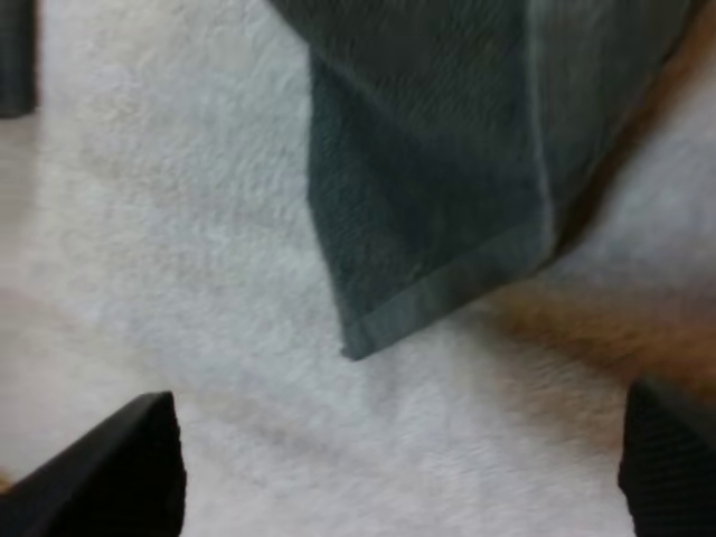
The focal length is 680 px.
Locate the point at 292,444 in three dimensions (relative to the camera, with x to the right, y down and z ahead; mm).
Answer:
(-28, 63, 259)

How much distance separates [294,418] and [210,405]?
0.161 feet

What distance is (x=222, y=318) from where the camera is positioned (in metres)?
0.285

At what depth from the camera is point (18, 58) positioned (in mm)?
346

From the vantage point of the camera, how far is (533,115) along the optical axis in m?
0.179

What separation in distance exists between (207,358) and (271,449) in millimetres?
51

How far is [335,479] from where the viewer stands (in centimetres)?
24.6

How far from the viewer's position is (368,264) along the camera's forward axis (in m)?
0.227

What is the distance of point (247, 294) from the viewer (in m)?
0.275

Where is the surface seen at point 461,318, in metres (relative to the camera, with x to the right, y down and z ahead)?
(0.030, 0.012, 0.216)

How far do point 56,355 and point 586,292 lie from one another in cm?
28.5

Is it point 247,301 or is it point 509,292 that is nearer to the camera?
point 509,292

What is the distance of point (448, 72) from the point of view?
198 millimetres

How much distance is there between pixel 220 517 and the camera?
0.286 meters

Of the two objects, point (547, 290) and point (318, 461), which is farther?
point (318, 461)

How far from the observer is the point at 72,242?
35.1 cm

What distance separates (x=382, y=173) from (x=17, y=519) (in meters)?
0.165

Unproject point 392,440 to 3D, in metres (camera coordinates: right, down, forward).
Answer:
(0.009, 0.055, 0.231)

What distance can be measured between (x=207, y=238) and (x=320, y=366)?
0.080 meters

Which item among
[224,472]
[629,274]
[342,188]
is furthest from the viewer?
[224,472]

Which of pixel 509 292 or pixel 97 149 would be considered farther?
pixel 97 149

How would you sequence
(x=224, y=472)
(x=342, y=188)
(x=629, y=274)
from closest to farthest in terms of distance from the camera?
1. (x=629, y=274)
2. (x=342, y=188)
3. (x=224, y=472)
